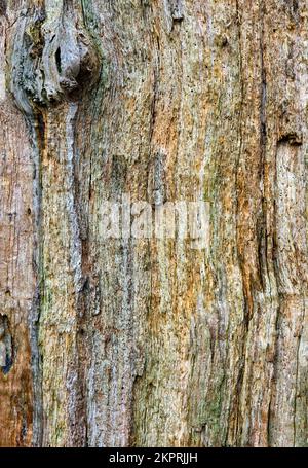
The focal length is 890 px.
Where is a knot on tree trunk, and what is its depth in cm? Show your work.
Pixel: (51, 60)
Opposite edges: (30, 112), (68, 10)
Size in pixels = √((68 − 30)² + (112 − 10)²) = 109 px
True size ≈ 16.0 cm
Distance = focal length × true size ÷ size in pixels = 890 × 16.0 ÷ 109 = 130.6 cm
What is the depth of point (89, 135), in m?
1.337
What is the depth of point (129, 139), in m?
1.345
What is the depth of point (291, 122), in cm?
135.5
